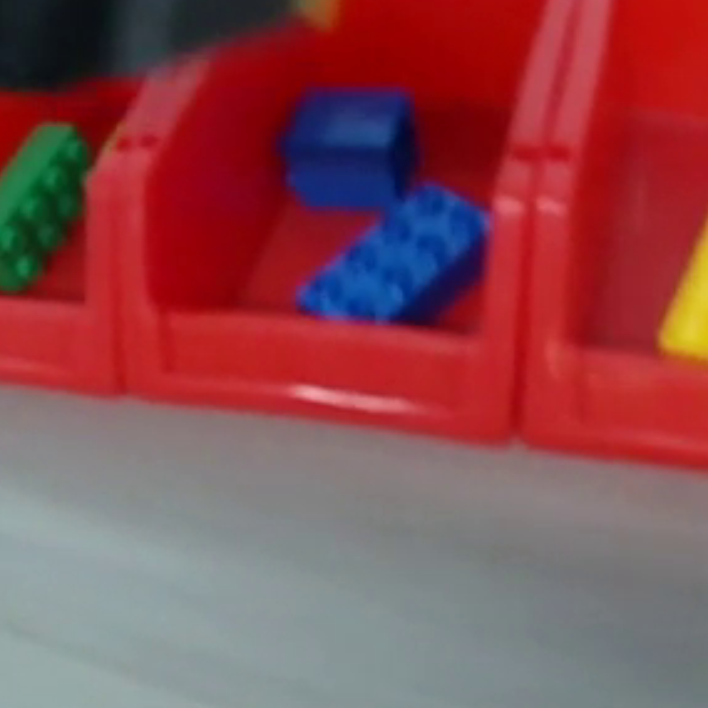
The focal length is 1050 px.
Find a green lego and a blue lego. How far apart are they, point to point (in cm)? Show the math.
Green lego: at (31, 209), depth ~ 36.5 cm
Blue lego: at (349, 142), depth ~ 34.1 cm
Difference across the image ~ 12.3 cm
Depth difference = 36.5 - 34.1 = 2.4 cm
Straight-line distance = sqrt(difference across the image**2 + depth difference**2) = sqrt(12.3**2 + 2.4**2) = 12.5 cm
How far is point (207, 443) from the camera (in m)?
0.33
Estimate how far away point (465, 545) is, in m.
0.30
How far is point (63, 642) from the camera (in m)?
0.30
